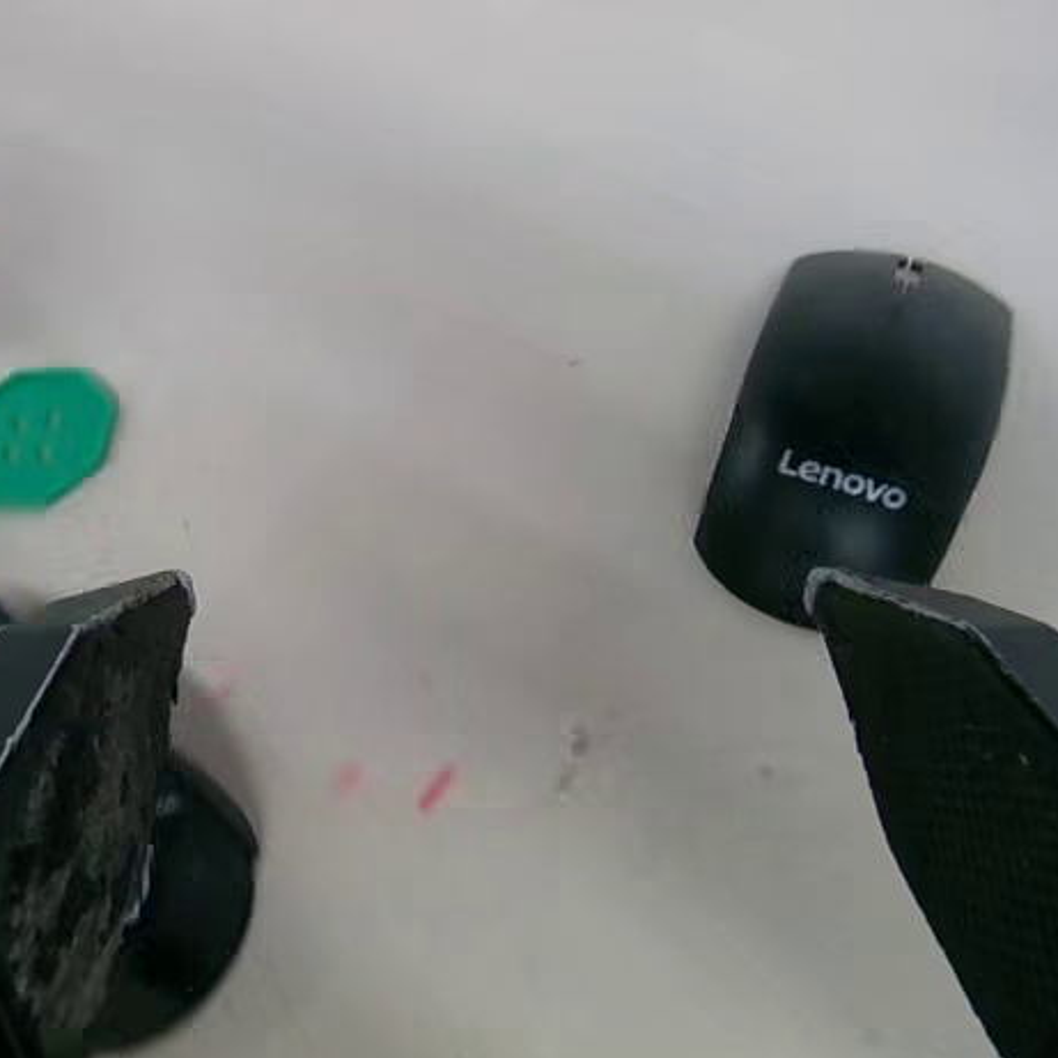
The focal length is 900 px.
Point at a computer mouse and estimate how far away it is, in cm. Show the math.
Location: (852, 434)
Endpoints: (737, 402), (976, 482)
Size in pixels = sqrt((976 - 737)^2 + (482 - 402)^2) = 252 px
True size: about 5.3 cm
Distance = focal length * true size / size in pixels = 900 * 5.3 / 252 = 18.9 cm
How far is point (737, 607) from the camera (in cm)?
19.7
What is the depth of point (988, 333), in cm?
21.0
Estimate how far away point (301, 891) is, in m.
0.179
